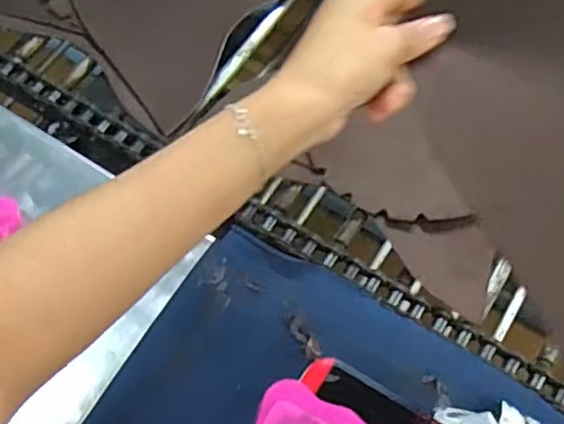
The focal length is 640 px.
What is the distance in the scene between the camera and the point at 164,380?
1.409 ft

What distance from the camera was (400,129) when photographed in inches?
20.58

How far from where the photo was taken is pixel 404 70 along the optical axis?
38.5cm

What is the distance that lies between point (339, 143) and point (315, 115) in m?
0.181

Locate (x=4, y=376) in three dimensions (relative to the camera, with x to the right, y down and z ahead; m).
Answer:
(-0.121, 0.071, 0.265)

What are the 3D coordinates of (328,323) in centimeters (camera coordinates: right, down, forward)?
(3.1, 7.9, 44.9)

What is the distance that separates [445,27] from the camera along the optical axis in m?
0.396

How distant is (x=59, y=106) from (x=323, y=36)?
0.305 m

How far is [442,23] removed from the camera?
0.396 metres

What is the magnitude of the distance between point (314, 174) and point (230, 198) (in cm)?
20.4

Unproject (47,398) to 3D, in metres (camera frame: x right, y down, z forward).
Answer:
(-0.162, 0.128, 0.420)

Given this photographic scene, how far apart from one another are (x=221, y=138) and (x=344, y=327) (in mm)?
188

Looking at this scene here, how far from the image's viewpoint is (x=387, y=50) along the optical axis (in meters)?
0.364

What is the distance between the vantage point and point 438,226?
518 millimetres

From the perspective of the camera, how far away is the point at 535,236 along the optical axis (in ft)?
1.760

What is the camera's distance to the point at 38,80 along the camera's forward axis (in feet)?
1.873

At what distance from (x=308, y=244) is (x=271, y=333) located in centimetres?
9.3
